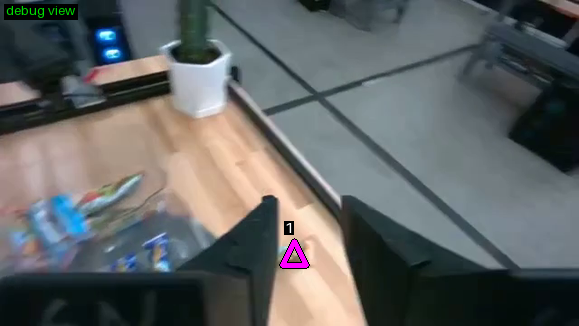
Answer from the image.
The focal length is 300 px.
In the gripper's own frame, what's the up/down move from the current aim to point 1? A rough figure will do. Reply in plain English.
To bring the jaws onto point 1 vertically in the wrist view, the gripper should travel 26 cm down.
